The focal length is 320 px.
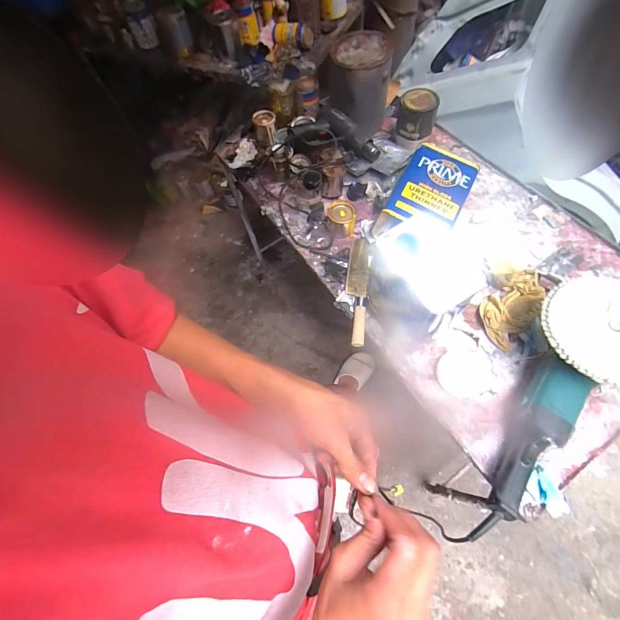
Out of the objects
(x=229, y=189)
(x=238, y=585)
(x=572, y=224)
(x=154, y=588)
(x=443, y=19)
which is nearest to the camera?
(x=154, y=588)

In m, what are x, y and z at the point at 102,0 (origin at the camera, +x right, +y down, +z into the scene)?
(-0.930, -1.390, 1.428)

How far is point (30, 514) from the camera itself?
0.485ft

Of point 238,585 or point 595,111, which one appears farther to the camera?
point 595,111

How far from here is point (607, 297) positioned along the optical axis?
563 millimetres

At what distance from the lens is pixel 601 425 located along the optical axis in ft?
1.980

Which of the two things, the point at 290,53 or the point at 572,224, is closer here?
the point at 572,224

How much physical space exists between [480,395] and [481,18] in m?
1.491

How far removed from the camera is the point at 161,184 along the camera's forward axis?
1.939 m

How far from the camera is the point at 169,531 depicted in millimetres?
221

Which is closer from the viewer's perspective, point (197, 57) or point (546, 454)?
point (546, 454)

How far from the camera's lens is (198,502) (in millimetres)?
248

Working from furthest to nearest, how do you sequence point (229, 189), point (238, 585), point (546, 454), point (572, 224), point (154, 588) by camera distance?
point (229, 189)
point (572, 224)
point (546, 454)
point (238, 585)
point (154, 588)

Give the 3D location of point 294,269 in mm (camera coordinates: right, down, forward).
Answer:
(-80, -208, 1638)

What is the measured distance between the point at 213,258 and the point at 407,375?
4.534 feet

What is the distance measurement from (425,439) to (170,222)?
1.831m

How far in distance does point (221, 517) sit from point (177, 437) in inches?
3.42

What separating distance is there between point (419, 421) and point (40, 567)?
1265 millimetres

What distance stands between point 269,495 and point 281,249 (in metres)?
1.539

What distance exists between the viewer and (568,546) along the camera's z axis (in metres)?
1.060

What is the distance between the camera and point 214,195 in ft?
6.359

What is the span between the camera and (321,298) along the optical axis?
1.535m

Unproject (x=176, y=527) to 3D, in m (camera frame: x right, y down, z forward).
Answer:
(-0.095, 0.154, 0.226)
